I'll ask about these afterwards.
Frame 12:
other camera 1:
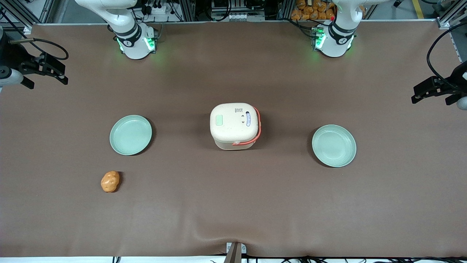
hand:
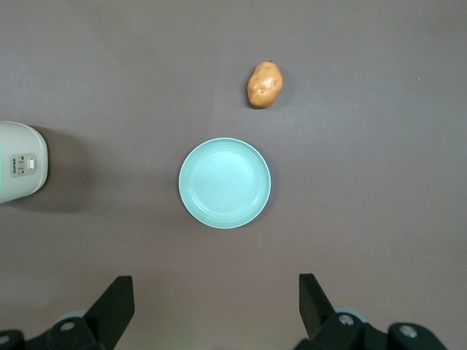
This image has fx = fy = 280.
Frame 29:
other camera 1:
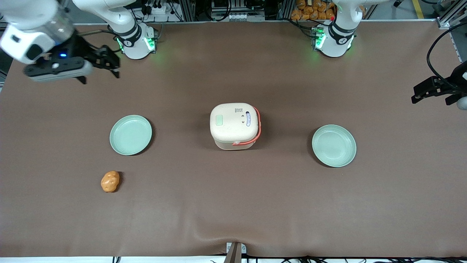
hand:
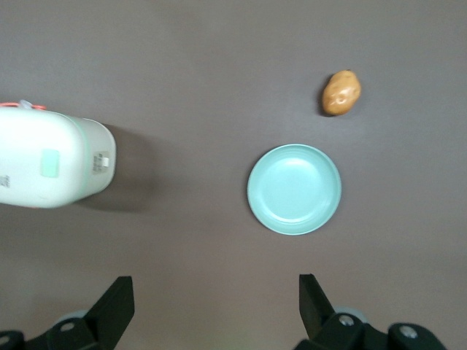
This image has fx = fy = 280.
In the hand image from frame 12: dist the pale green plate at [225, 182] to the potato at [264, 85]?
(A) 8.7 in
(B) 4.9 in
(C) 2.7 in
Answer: A
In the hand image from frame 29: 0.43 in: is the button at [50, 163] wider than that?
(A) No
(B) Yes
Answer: B
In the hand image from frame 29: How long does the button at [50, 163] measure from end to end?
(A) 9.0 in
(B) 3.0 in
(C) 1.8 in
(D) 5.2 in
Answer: C
